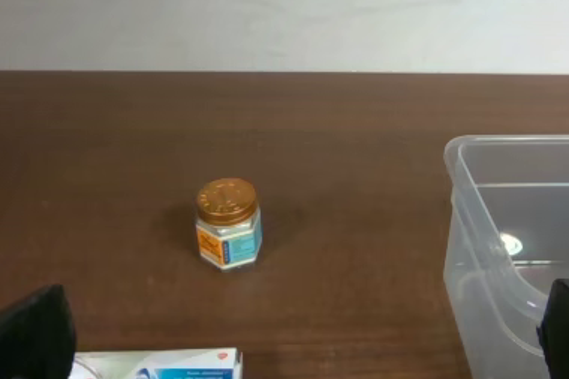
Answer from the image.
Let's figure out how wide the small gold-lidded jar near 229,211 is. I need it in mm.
roughly 42 millimetres
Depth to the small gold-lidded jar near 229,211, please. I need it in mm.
The camera is 319 millimetres from the small gold-lidded jar near 229,211.
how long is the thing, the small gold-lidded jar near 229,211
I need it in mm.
Roughly 61 millimetres.
